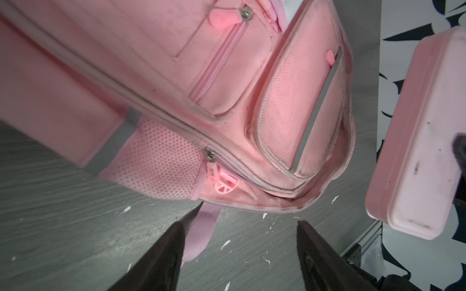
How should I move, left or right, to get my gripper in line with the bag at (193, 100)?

left

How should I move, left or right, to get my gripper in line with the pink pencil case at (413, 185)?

right

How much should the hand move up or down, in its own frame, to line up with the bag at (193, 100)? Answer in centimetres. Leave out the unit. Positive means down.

-5.6

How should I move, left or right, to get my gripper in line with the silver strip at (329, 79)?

right

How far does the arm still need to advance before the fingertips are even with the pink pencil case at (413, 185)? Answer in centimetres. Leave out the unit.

7.3

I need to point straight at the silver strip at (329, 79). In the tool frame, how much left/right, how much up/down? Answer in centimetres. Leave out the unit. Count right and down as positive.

13.7, -5.4

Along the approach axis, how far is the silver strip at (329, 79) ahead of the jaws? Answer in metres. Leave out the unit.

0.189

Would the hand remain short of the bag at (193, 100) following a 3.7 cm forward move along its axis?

yes

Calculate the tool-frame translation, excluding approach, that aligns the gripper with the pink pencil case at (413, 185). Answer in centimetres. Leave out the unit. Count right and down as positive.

19.1, 3.2

